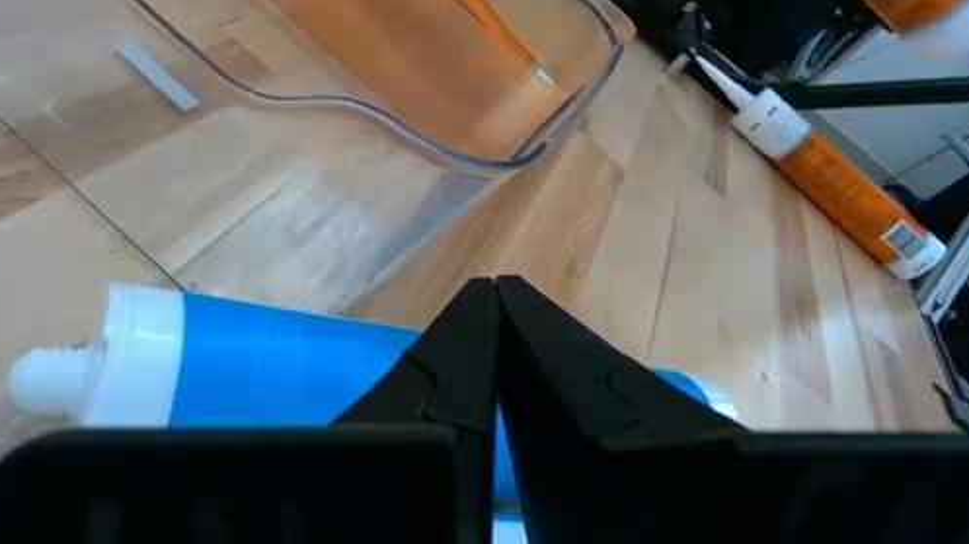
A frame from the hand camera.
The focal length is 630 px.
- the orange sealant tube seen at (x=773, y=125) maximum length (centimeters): 30.1
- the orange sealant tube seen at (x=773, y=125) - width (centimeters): 4.9
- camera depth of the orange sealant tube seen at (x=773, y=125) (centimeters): 63.5
